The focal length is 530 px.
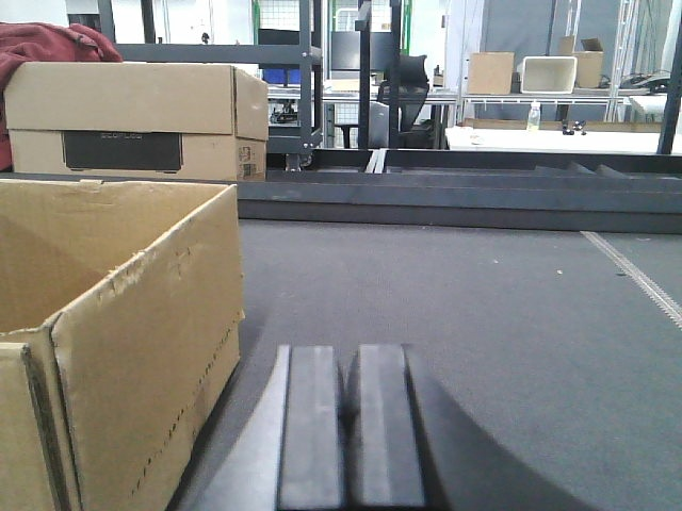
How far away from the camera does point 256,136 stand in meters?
1.160

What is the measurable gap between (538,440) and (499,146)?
6.156 ft

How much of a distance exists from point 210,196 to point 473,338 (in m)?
0.342

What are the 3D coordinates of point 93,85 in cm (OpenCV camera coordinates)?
(-47.6, -29.5, 102.3)

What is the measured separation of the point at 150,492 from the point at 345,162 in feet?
5.210

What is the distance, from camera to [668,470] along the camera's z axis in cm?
42.9

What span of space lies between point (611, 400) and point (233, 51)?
4.433 feet

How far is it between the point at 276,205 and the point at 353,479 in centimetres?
97.2

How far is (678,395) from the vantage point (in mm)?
520

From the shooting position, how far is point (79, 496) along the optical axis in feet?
0.900

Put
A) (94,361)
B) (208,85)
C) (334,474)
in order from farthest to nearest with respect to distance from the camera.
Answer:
(208,85) > (94,361) > (334,474)

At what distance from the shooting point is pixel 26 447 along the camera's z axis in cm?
25.5

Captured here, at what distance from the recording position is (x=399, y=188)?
988 millimetres

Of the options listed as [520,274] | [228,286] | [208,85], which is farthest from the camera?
[208,85]

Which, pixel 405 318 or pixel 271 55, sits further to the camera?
pixel 271 55

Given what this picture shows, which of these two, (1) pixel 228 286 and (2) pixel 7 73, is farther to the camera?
(2) pixel 7 73

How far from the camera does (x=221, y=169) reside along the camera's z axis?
1.056 meters

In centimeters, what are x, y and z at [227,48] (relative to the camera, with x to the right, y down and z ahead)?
(-32.2, -54.3, 150.8)

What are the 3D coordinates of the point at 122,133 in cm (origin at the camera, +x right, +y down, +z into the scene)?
(-43.1, -20.8, 104.6)

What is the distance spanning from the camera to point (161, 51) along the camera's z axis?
1.508m

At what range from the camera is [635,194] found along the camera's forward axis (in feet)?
3.101
